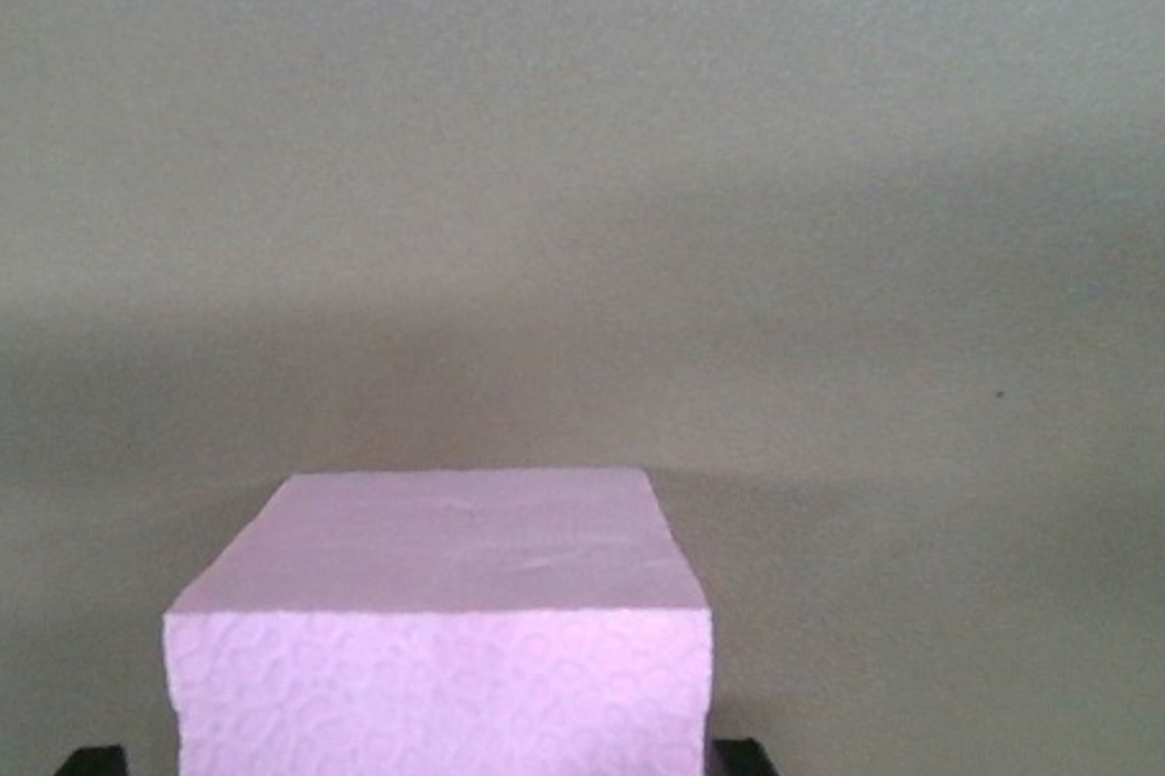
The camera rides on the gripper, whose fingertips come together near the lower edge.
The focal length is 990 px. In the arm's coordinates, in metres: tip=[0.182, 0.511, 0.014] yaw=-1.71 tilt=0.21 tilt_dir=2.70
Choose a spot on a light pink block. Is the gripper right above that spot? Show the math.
Light pink block: at (441, 726)
Spot straight below the gripper: (433, 706)
Gap right in the image ≈ 0.008 m
Gap up in the image ≈ 0.036 m, ignoring height (the point only appears below the landing spot because of the viewpoint)
Image right, in the arm's axes = (cos(yaw), sin(yaw)) = (cos(-1.71), sin(-1.71)) = (-0.139, -0.990)
Image up, in the arm's axes = (-sin(yaw), cos(yaw)) = (0.990, -0.139)
Move = gap right * image right + gap up * image up = 0.008 * (-0.139, -0.990) + 0.036 * (0.990, -0.139) = (0.035, -0.013) m
Goal = tip + move = (0.182, 0.511) + (0.035, -0.013) = (0.217, 0.498) m
Length of the move = sqrt(0.035^2 + (-0.013)^2) = 0.037 m
Lined up (within 0.02 m)? 0.037 >= 0.02, so no
